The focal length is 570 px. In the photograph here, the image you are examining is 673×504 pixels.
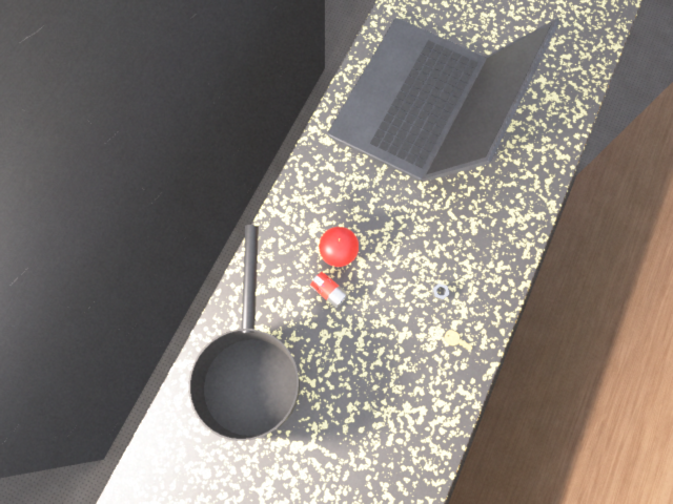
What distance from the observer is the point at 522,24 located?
3.882ft

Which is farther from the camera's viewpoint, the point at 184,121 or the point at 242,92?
the point at 242,92

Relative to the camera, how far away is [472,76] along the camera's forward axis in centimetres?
113.3

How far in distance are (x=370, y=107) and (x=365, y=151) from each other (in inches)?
3.76

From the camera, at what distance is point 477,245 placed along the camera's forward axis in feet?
3.428

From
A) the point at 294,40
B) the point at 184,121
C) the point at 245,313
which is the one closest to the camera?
the point at 245,313

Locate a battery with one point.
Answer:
(329, 289)

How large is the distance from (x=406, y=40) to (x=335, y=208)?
0.388m

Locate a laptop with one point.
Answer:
(436,101)

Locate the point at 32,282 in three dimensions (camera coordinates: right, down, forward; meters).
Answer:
(-0.541, 0.055, 1.010)

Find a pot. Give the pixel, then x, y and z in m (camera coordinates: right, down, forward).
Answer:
(244, 371), at (-0.157, 0.204, 0.970)

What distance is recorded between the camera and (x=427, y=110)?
3.634ft

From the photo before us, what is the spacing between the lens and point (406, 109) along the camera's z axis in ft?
3.634

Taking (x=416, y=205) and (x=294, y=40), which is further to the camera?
(x=294, y=40)

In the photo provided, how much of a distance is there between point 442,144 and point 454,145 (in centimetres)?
5.2

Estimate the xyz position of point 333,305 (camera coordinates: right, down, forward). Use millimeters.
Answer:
(-5, 92, 988)

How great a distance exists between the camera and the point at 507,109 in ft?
3.076

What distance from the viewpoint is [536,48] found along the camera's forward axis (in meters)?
0.974

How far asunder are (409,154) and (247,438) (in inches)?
23.03

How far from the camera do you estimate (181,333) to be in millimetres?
1885
